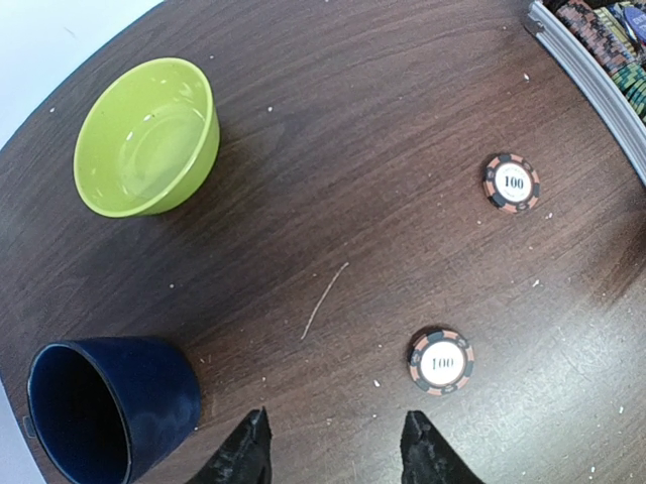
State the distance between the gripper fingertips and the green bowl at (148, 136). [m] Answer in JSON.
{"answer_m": 0.239}
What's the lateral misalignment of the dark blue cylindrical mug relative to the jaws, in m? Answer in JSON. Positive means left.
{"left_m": 0.101}
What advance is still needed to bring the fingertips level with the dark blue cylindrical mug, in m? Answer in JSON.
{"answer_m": 0.021}
